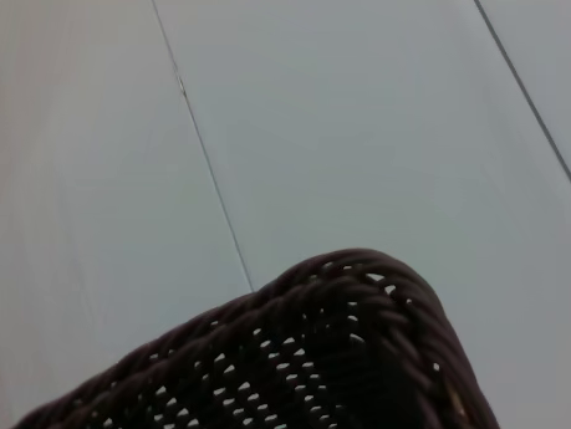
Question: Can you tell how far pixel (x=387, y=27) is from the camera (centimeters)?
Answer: Around 58.2 cm.

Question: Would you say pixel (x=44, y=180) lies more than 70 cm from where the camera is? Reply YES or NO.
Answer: YES.

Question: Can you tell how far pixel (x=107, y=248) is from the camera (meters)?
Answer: Around 0.819 m.

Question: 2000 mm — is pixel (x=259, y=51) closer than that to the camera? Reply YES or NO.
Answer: YES.

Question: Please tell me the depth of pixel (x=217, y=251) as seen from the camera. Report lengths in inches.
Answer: Around 27.2 in.

